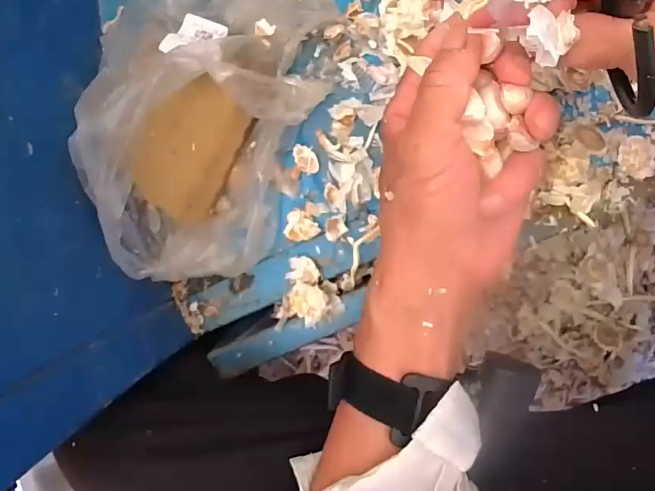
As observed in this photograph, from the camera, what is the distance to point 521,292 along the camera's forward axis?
445 mm

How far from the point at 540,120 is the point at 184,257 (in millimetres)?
211

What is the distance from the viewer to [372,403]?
0.21 metres

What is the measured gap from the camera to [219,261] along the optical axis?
0.28 m

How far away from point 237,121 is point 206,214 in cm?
6.0

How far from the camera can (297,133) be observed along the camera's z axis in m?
0.29

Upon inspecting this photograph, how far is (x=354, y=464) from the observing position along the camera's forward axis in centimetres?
21.5

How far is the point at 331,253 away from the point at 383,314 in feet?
0.29

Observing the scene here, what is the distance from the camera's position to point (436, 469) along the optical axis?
199mm

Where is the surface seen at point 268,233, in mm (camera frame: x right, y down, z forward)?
(-37, -7, 294)

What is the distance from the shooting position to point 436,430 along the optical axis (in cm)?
19.9

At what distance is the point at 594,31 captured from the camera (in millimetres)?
152

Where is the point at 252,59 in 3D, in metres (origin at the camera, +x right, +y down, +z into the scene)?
(-0.048, -0.102, 0.258)

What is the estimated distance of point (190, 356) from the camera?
308mm

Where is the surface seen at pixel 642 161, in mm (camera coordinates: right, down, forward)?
(186, -53, 243)
